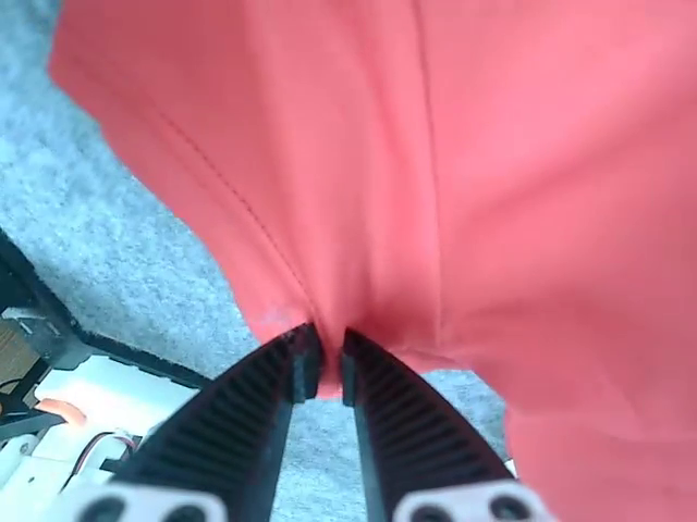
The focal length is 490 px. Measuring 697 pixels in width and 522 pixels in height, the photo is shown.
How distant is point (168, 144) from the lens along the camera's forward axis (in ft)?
0.42

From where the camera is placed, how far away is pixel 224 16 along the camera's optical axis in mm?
104

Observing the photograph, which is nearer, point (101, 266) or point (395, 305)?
point (395, 305)

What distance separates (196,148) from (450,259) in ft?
0.24

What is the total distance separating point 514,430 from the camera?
18.1 centimetres

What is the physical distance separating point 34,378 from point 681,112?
0.943 feet

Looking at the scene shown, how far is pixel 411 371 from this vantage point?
11.3cm

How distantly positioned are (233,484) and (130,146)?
0.10m

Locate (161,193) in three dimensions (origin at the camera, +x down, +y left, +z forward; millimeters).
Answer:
(-20, 59, 147)

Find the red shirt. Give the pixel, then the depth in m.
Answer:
[457,163], 0.118 m

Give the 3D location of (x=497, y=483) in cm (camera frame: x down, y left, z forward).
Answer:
(3.6, -2.2, 7.9)

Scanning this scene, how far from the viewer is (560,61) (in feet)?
0.33

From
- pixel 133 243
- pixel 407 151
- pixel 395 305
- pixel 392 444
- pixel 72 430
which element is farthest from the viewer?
pixel 72 430

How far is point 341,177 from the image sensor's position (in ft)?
0.41

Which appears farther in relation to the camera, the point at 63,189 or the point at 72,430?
the point at 72,430

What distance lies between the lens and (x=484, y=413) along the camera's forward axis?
188 mm

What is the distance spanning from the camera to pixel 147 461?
8.1 centimetres
